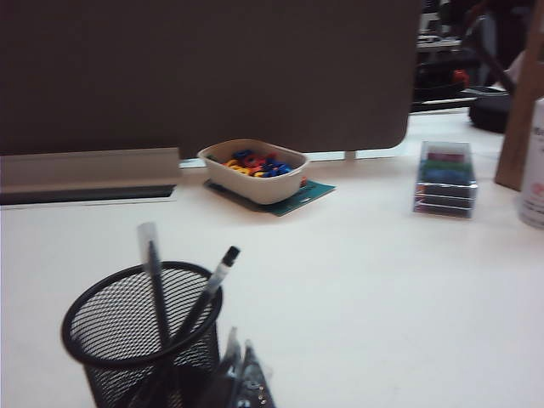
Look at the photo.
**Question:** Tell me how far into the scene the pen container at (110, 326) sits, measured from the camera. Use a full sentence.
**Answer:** From the lens, the pen container at (110, 326) is about 252mm away.

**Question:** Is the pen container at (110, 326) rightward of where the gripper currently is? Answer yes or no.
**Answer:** No

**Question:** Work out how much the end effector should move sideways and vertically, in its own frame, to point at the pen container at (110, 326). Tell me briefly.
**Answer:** Shift 101mm left and 118mm down.

